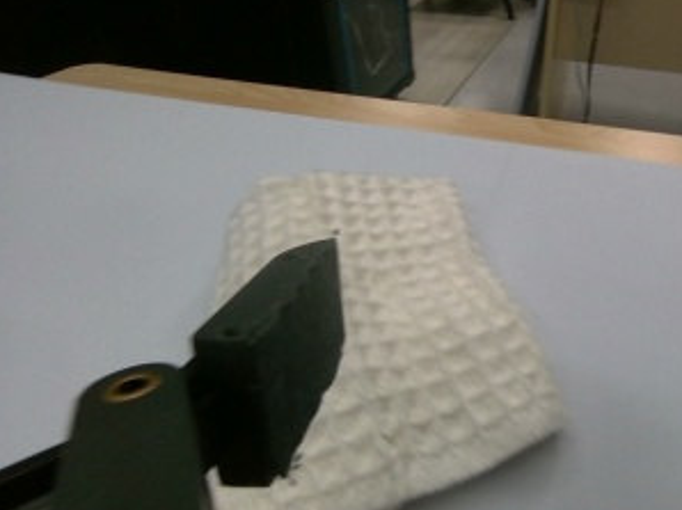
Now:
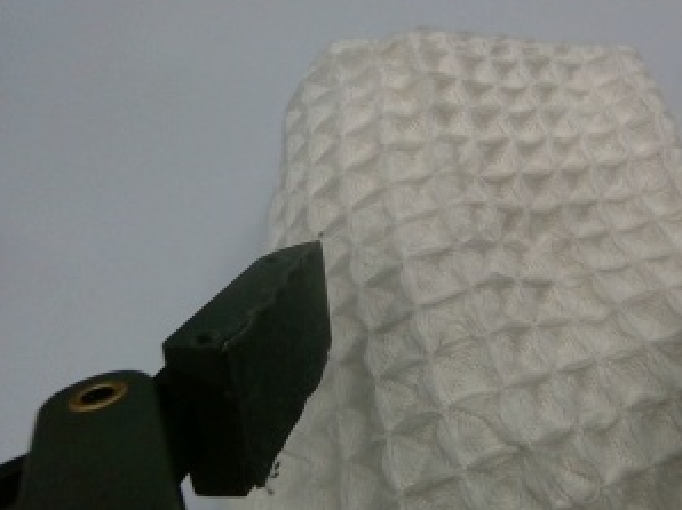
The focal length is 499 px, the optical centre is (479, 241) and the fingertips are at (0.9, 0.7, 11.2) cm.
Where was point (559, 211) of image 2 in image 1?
[392, 270]
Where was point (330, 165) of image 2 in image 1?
[257, 248]
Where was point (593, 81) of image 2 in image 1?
[422, 199]
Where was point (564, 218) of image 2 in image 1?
[395, 273]
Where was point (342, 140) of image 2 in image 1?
[264, 234]
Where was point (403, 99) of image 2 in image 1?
[302, 210]
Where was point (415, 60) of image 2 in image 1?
[311, 189]
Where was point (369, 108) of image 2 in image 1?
[281, 216]
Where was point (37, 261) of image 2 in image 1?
[31, 331]
